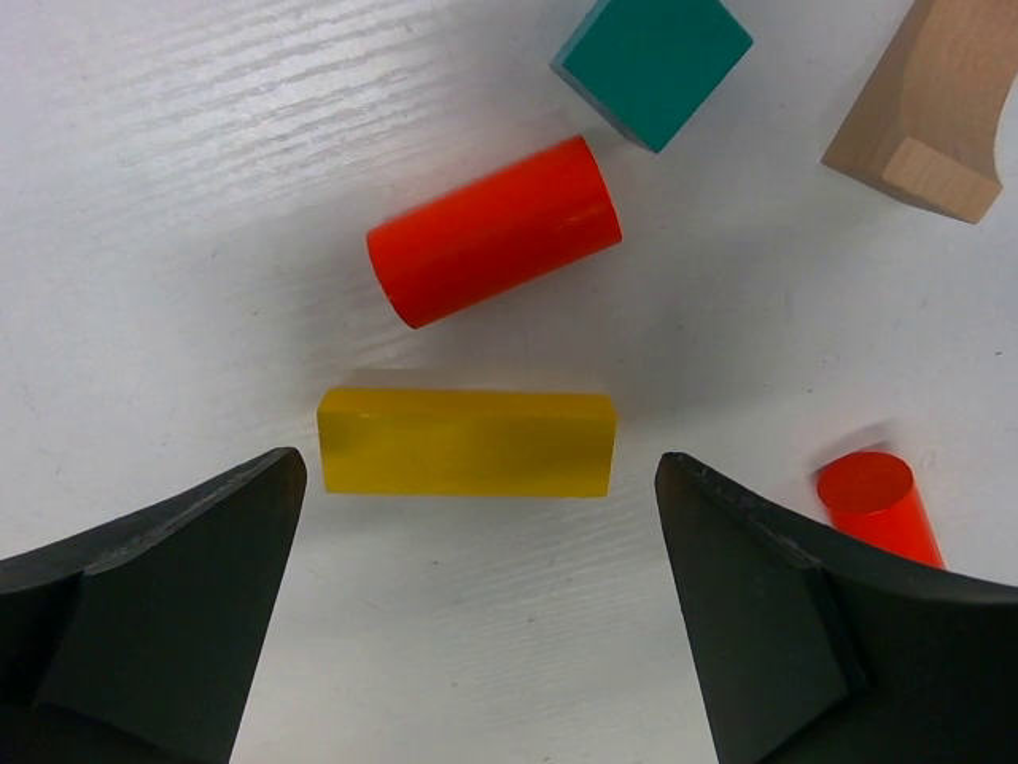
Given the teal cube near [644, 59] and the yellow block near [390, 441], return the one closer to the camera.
The teal cube
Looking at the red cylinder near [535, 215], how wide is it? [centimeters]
2.2 centimetres
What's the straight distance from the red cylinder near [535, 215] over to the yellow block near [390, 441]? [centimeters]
6.6 centimetres
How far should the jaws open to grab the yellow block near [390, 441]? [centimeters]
2.6 centimetres
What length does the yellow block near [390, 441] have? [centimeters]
7.3 centimetres
